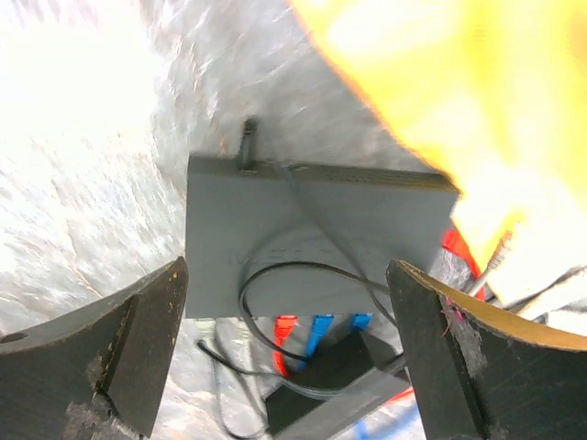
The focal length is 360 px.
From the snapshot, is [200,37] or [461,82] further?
[461,82]

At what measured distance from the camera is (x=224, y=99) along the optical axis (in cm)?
18.2

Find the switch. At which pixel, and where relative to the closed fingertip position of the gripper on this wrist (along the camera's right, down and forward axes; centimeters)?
(311,240), offset (1.3, -0.9, 6.1)

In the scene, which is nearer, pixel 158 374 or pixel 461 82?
pixel 158 374

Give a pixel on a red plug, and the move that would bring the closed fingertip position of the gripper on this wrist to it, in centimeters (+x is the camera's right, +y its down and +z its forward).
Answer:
(286, 327), offset (-0.2, 5.7, 11.3)

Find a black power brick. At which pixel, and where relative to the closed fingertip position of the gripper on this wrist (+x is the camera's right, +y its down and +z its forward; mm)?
(340, 390), offset (37, 101, 107)

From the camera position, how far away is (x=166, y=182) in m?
0.200

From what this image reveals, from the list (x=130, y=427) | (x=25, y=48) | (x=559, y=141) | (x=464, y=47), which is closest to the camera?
(x=130, y=427)

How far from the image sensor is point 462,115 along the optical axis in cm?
20.6

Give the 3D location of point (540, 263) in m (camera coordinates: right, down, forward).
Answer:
(0.196, 0.034, 0.279)

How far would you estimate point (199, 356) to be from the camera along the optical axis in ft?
0.926

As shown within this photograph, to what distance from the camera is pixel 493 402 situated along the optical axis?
0.243 ft

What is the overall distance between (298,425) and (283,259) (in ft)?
0.472

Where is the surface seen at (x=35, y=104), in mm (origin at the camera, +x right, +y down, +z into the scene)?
(-121, -54, 167)

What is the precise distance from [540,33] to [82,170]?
0.248 m

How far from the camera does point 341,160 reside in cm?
21.3

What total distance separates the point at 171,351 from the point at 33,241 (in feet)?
0.432

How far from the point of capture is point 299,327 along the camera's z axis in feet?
0.936

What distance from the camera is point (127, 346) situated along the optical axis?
9.7 cm

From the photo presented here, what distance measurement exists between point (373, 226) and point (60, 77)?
177 millimetres
